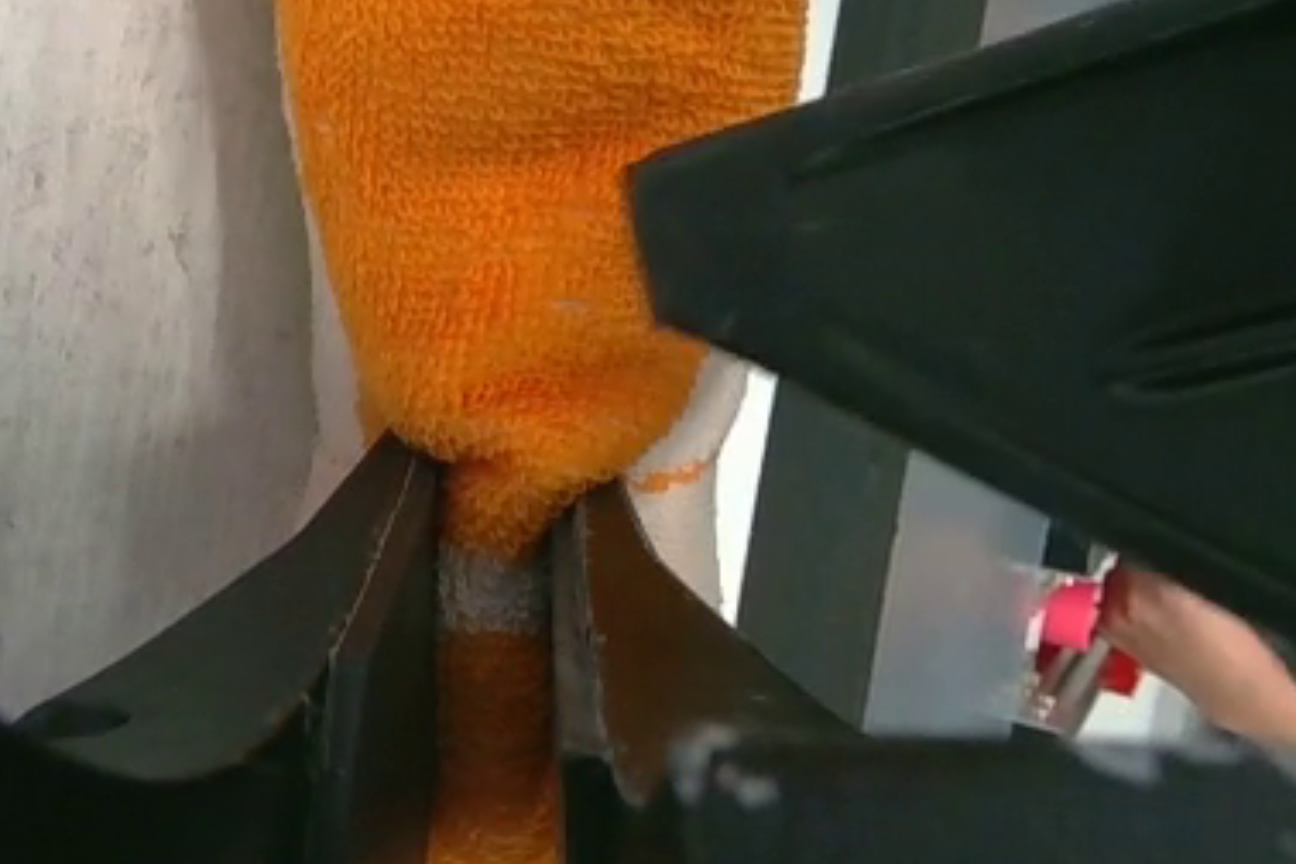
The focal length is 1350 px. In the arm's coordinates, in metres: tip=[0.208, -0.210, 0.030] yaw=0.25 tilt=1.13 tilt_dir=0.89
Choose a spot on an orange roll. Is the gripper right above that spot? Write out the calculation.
Orange roll: pixel (546, 60)
Where the gripper would land: (338, 427)
Error right in the image ≈ -0.012 m (measured in the arm's xy plane; from this camera angle, the point appears right of the landing spot)
Error up in the image ≈ 0.047 m
Image right, in the arm's axes = (cos(yaw), sin(yaw)) = (cos(0.25), sin(0.25)) = (0.969, 0.247)
Image up, in the arm's axes = (-sin(yaw), cos(yaw)) = (-0.247, 0.969)
Move = error right · image right + error up · image up = -0.012 · (0.969, 0.247) + 0.047 · (-0.247, 0.969) = (-0.023, 0.043) m
Goal = tip + move = (0.208, -0.210) + (-0.023, 0.043) = (0.185, -0.167) m
Length of the move = √((-0.023)² + 0.043²) = 0.049 m
Lined up (within 0.02 m)? 0.049 ≥ 0.02, so no
